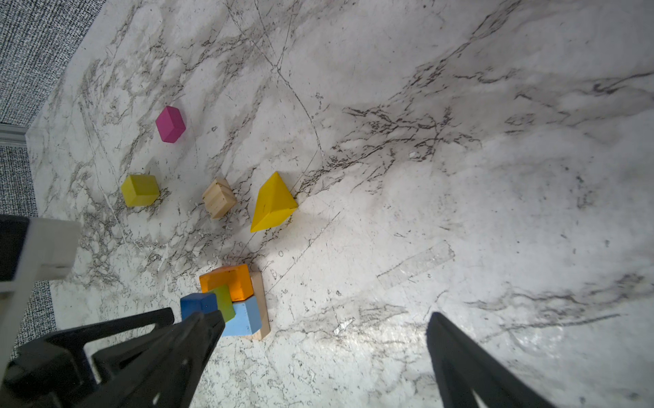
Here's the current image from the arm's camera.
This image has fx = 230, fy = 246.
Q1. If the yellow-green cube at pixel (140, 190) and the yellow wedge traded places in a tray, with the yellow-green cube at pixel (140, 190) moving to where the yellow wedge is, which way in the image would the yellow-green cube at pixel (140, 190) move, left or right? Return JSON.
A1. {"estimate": "right"}

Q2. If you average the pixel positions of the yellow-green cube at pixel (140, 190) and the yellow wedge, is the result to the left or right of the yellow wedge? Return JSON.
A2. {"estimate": "left"}

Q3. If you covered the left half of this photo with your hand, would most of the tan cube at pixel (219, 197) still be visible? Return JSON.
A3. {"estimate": "no"}

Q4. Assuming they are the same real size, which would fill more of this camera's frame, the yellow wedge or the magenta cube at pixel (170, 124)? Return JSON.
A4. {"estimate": "the yellow wedge"}

